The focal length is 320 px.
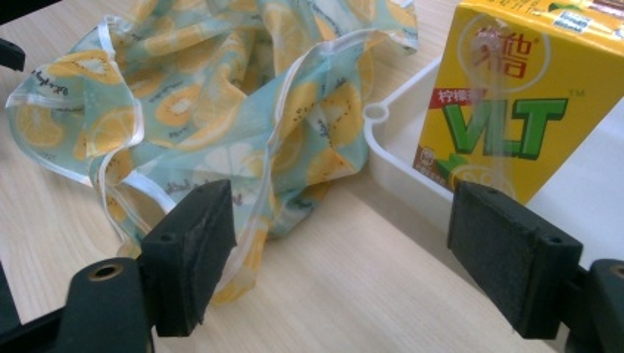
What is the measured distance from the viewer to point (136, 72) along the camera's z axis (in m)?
0.303

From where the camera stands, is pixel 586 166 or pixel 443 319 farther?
pixel 586 166

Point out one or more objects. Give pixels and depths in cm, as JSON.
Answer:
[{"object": "bag", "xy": [222, 96], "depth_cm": 18.5}, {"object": "carton", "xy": [524, 96], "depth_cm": 13.1}]

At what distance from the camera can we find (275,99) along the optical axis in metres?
0.160

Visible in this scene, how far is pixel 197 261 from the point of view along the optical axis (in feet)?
0.234

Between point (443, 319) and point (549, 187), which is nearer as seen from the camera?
point (443, 319)

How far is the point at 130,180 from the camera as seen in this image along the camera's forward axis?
17.0 centimetres

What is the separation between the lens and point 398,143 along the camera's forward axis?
231 mm

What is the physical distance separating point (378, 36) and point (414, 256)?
13.6 centimetres

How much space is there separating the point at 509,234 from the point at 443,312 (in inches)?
4.35

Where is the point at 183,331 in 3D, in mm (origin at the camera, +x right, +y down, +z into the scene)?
(-28, 34, 69)

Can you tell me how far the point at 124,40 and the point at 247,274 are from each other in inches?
9.59

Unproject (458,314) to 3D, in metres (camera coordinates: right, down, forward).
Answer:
(0.076, 0.071, 0.165)

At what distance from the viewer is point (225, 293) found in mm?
137

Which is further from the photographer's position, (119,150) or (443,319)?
(119,150)

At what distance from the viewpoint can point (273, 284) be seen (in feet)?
0.598

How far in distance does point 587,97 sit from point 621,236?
116 millimetres

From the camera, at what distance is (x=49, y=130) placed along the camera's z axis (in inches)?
8.92
